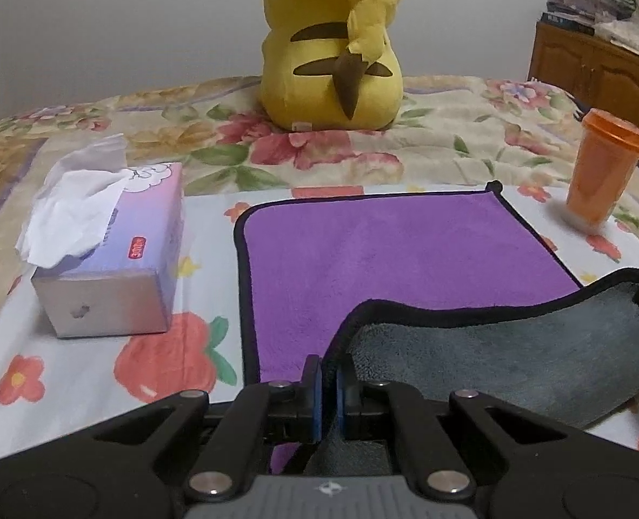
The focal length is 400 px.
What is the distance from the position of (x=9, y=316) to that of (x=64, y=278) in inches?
3.78

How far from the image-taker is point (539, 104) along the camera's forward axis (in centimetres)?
84.9

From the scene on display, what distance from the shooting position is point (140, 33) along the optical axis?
123.0 centimetres

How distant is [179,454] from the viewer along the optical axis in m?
0.07

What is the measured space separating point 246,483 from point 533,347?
206mm

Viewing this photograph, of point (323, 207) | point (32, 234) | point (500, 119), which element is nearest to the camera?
point (32, 234)

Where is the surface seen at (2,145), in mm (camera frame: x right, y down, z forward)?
(-542, -199, 506)

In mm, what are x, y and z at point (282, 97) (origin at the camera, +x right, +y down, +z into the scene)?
(-57, -244, 572)

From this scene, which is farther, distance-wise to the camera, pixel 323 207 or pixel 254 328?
pixel 323 207

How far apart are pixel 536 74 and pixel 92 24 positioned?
195.6cm

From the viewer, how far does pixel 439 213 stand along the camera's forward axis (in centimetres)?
38.9

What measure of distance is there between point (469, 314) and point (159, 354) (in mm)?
192

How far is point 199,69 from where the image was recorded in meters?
1.38

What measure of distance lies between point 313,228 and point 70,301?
0.21 m

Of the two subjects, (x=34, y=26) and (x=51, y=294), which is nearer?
(x=51, y=294)

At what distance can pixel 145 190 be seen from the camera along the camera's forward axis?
28.8 cm

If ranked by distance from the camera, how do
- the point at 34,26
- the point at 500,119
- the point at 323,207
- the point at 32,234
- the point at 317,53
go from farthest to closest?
the point at 34,26
the point at 500,119
the point at 317,53
the point at 323,207
the point at 32,234

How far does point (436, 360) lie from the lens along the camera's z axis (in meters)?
0.19

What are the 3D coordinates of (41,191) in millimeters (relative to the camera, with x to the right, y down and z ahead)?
(-200, -50, 235)

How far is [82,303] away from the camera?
0.23 m

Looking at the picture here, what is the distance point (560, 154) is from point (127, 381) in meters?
0.75

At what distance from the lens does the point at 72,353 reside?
23.0cm

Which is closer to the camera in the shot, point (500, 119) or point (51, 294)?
point (51, 294)
